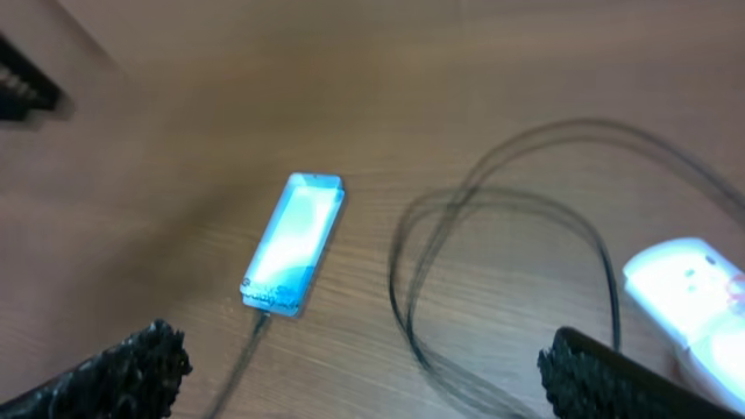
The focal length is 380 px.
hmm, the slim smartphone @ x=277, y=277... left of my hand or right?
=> Going by the photo, left.
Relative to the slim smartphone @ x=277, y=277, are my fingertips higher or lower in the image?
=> In the image, the fingertips appear lower than the slim smartphone @ x=277, y=277.
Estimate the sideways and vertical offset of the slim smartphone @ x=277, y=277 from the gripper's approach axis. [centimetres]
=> Move the gripper 9.9 centimetres to the left and 16.2 centimetres down.
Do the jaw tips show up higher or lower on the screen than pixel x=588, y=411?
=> The jaw tips are higher in the photo.
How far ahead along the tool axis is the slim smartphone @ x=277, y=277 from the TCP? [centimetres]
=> 25.9 centimetres or so.
